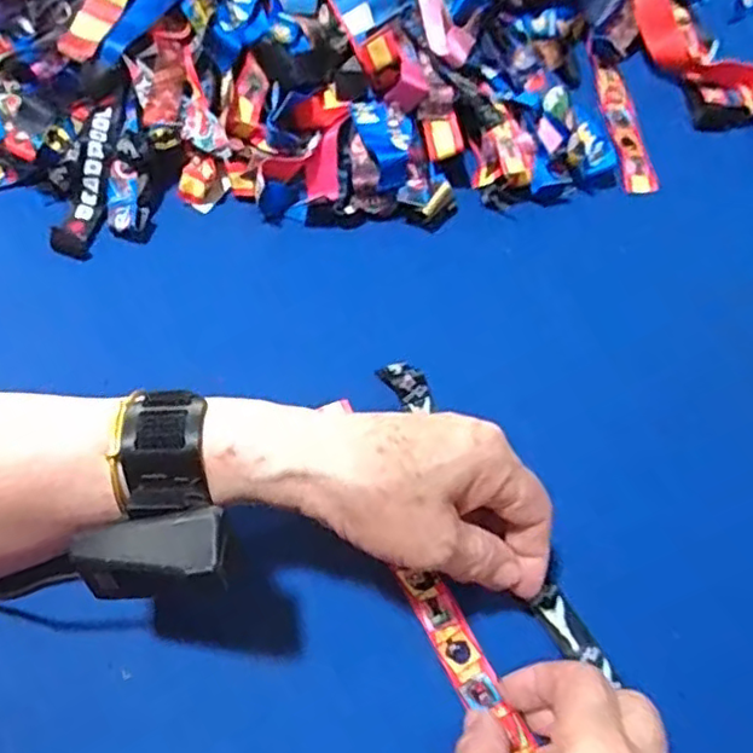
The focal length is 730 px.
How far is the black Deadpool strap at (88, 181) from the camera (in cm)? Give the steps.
Edge pixels: (119, 101), (66, 257)
True size ~ 10.1 cm
Size in the image = sqrt((119 - 66)**2 + (257 - 101)**2) = 165 px
Depth = focal length * true size / size in the image = 730 * 10.1 / 165 = 44.7 cm
